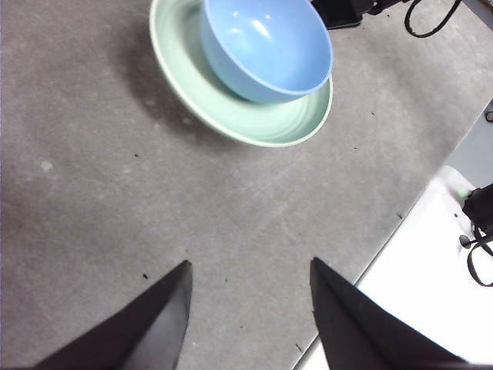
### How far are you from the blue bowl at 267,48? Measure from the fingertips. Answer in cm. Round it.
37cm

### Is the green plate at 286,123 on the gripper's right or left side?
Right

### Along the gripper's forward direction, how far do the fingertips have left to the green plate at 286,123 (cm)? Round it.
32cm

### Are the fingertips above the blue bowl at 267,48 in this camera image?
No

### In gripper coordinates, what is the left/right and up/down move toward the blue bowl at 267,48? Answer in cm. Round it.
Right by 2cm; up by 8cm

